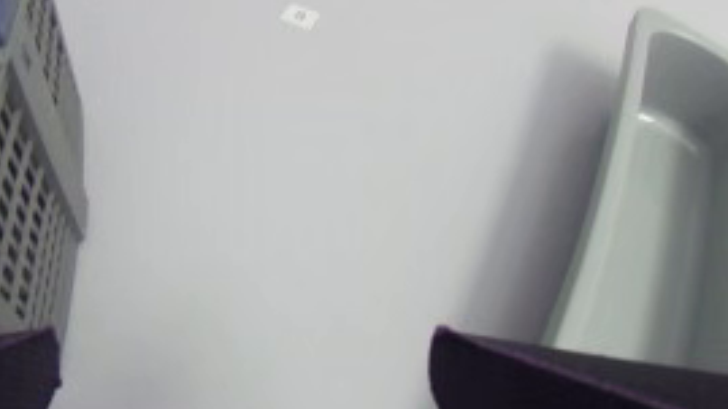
What's the depth of the organizer at (x=680, y=190) in this frame? Roughly is fine.
30cm
Compute the norm of the vector from the organizer at (x=680, y=190) to pixel (x=152, y=320). Roughly is fine.
27cm
Which is further off, pixel (x=612, y=147) or pixel (x=14, y=402)?
pixel (x=612, y=147)
